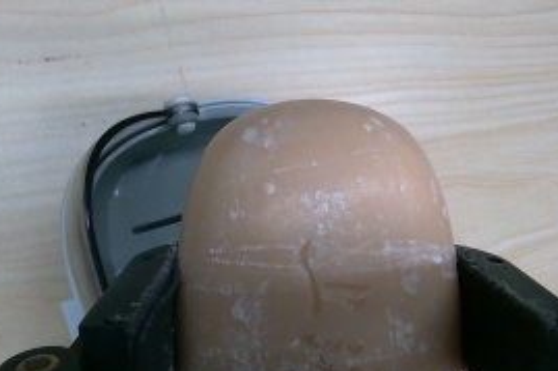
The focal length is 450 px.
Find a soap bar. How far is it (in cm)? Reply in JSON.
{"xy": [320, 291], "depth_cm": 8.1}
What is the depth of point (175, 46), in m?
0.184
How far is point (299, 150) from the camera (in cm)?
8.7
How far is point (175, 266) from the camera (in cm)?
9.2
